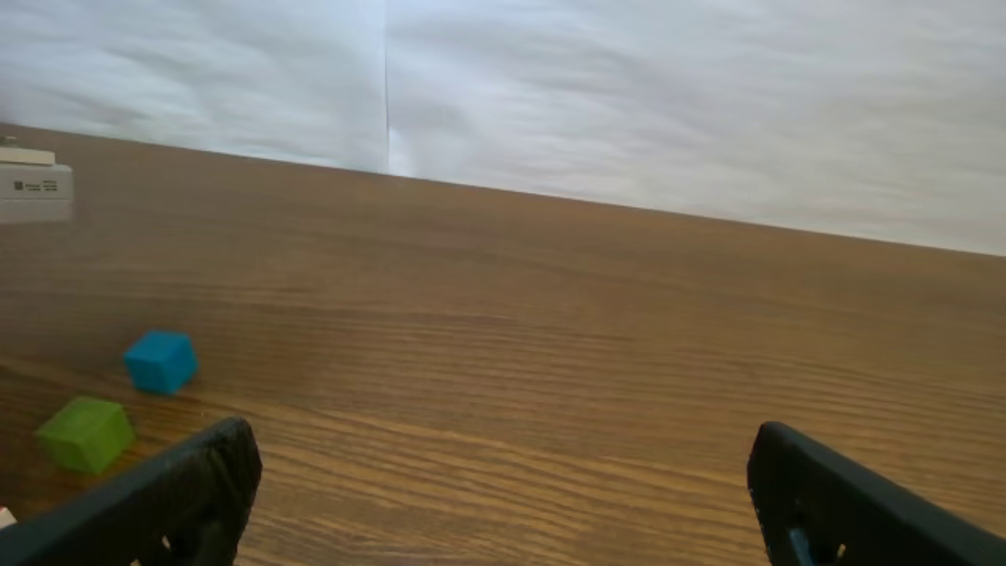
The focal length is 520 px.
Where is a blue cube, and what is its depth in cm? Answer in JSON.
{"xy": [161, 362], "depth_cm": 31.2}
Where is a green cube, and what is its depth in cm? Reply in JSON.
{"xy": [88, 433], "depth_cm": 25.9}
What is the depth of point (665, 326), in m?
0.43
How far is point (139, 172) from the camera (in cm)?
59.2
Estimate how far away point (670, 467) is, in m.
0.30
